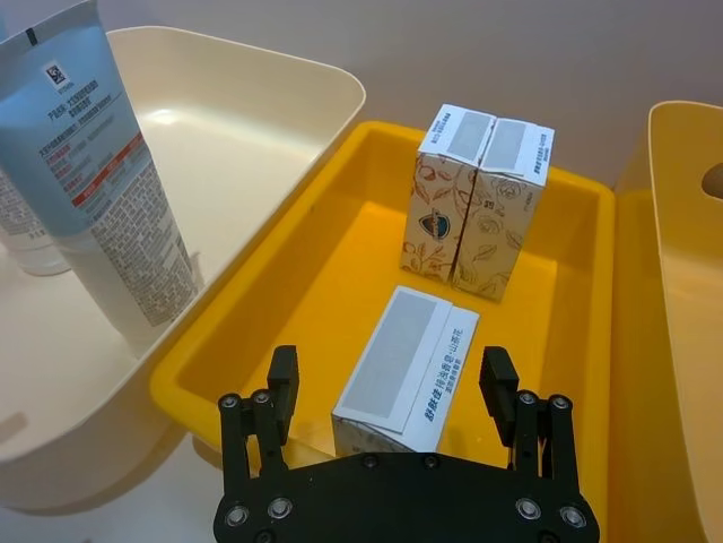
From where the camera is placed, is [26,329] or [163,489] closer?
[163,489]

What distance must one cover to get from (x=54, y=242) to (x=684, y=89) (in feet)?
1.193

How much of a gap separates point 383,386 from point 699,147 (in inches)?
11.26

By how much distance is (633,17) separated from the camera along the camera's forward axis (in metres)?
0.268

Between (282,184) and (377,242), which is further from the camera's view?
(282,184)

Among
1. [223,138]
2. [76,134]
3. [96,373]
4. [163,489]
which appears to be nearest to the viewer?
[76,134]

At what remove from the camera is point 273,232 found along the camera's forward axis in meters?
0.240

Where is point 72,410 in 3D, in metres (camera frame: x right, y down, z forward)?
(-0.161, 0.077, 0.244)

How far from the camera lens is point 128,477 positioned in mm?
220

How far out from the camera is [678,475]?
128 millimetres

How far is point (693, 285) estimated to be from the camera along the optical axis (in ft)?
1.092

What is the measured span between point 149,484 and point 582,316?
0.778 feet

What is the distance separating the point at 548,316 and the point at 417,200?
0.400ft

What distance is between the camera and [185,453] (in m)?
0.230

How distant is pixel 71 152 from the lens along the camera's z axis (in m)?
0.163

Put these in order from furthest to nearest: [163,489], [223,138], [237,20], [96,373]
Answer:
1. [223,138]
2. [237,20]
3. [96,373]
4. [163,489]

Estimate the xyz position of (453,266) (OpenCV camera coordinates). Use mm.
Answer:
(62, -3, 304)

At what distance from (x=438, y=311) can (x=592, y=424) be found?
8.2 centimetres

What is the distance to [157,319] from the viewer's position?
22.9 centimetres

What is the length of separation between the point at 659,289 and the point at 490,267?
11.5 cm

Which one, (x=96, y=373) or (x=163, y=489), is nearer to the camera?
(x=163, y=489)

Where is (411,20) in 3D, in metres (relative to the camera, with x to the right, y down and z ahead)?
(0.035, -0.181, 0.319)

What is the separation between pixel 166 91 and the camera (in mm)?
429
